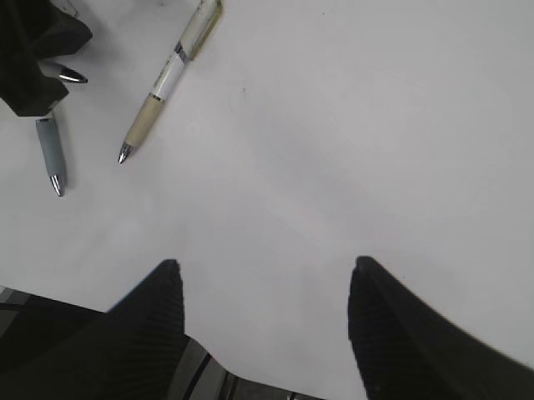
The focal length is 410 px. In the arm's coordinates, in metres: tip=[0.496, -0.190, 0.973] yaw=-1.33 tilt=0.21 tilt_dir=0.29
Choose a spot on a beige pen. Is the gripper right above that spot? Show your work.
Beige pen: at (206, 14)
Spot straight below the gripper: (262, 165)
Gap right in the picture ≈ -0.037 m
Gap up in the picture ≈ 0.104 m
Picture right, in the arm's axes = (cos(yaw), sin(yaw)) = (cos(-1.33), sin(-1.33)) = (0.238, -0.971)
Picture up, in the arm's axes = (-sin(yaw), cos(yaw)) = (0.971, 0.238)
Move = gap right × picture right + gap up × picture up = -0.037 × (0.238, -0.971) + 0.104 × (0.971, 0.238) = (0.092, 0.061) m
New position = tip + move = (0.496, -0.190) + (0.092, 0.061) = (0.588, -0.129) m
Length of the move = √(0.092² + 0.061²) = 0.110 m
Lined up (within 0.02 m)? 0.110 ≥ 0.02, so no
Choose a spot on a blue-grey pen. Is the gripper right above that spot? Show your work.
Blue-grey pen: at (45, 124)
Spot straight below the gripper: (262, 165)
Gap right in the picture ≈ -0.151 m
Gap up in the picture ≈ 0.029 m
Picture right, in the arm's axes = (cos(yaw), sin(yaw)) = (cos(-1.33), sin(-1.33)) = (0.238, -0.971)
Picture up, in the arm's axes = (-sin(yaw), cos(yaw)) = (0.971, 0.238)
Move = gap right × picture right + gap up × picture up = -0.151 × (0.238, -0.971) + 0.029 × (0.971, 0.238) = (-0.008, 0.154) m
New position = tip + move = (0.496, -0.190) + (-0.008, 0.154) = (0.488, -0.036) m
Length of the move = √((-0.008)² + 0.154²) = 0.154 m
Lined up (within 0.02 m)? 0.154 ≥ 0.02, so no
